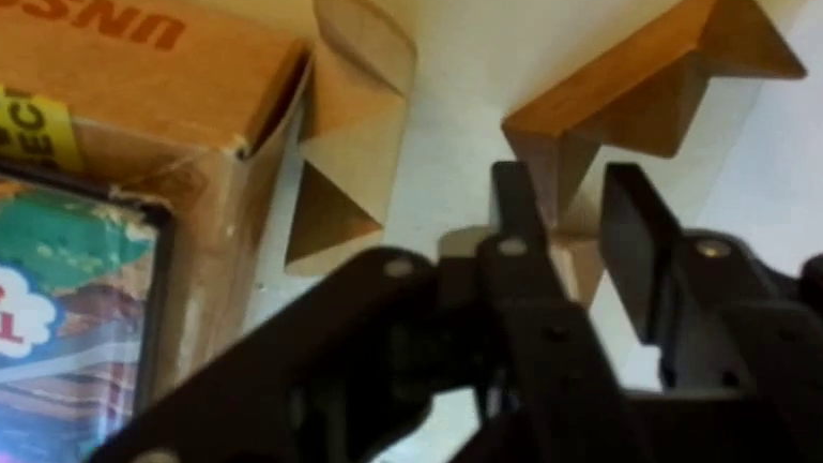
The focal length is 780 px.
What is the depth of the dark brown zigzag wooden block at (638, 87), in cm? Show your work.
True size ≈ 2.9 cm
Edge pixels: (613, 46), (677, 150)
Size in the image = √((677 - 613)² + (150 - 46)²) = 122 px
Distance from the camera = focal length × true size / size in the image = 780 × 2.9 / 122 = 18.5 cm
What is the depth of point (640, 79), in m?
0.171
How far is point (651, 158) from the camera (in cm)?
19.6
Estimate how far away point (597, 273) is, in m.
0.213
